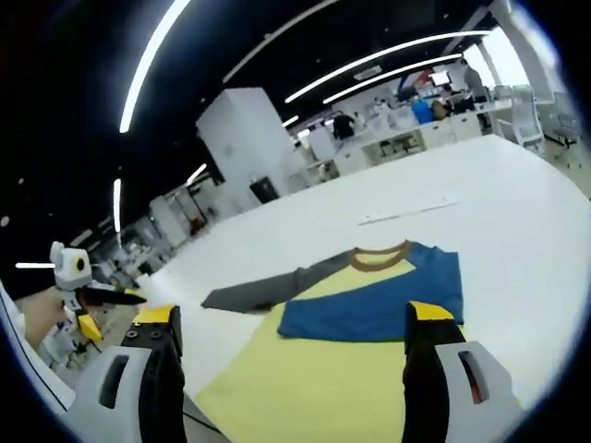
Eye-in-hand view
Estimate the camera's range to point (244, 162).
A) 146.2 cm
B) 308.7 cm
B
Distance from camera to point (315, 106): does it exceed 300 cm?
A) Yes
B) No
A
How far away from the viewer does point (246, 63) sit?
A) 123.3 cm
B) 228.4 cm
B
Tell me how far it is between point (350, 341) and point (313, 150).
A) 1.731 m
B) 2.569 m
B
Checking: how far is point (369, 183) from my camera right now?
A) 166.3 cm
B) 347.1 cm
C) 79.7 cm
C
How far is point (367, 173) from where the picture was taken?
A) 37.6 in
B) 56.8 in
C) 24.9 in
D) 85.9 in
A
